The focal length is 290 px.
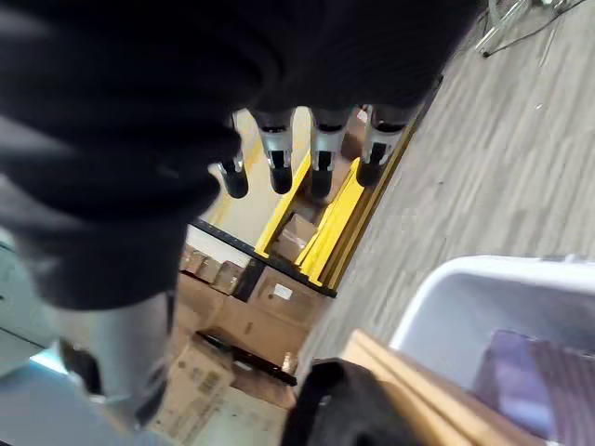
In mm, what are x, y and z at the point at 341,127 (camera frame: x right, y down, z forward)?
(30, -56, 148)

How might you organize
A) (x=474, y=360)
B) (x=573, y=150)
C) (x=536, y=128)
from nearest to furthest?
(x=474, y=360) < (x=573, y=150) < (x=536, y=128)

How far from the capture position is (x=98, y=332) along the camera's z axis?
8.7 cm

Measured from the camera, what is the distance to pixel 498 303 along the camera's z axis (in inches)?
11.02

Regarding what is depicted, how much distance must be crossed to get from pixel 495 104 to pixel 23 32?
182.8cm

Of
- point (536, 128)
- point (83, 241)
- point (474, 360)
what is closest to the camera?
point (83, 241)

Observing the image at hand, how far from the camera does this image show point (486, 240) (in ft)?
3.335

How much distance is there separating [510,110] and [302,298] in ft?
4.598

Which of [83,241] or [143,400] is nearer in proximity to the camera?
[83,241]

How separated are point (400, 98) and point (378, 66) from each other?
0.017 m

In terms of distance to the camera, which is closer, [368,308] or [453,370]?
[453,370]

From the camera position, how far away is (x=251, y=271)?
1.785m

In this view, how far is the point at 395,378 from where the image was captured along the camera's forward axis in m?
0.206

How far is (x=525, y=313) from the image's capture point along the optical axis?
0.850 ft

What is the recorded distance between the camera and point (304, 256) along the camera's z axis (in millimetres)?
1803

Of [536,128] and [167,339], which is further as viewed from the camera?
[536,128]

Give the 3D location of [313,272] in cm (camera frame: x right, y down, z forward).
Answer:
(18.4, 21.0, 175.3)

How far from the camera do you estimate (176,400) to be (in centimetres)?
127.7

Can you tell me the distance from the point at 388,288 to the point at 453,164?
27.65 inches

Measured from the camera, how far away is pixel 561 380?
0.225 metres

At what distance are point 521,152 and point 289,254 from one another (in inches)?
46.53

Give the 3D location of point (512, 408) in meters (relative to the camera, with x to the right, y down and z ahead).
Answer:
(0.186, 0.138, 0.235)

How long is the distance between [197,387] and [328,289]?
89.0 centimetres
